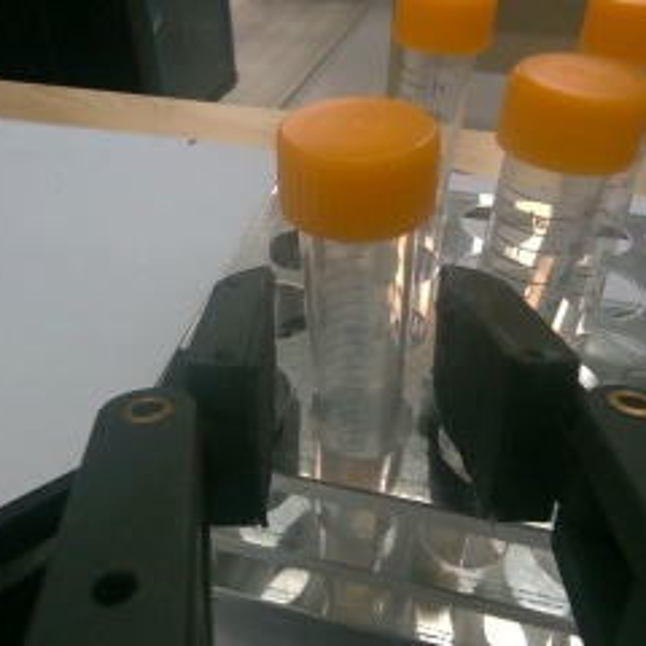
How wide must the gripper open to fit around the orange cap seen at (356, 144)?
0.019 meters
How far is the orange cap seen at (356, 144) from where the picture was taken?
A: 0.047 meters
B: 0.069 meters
B
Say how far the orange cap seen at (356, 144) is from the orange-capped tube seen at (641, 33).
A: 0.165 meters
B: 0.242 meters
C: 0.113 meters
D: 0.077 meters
D
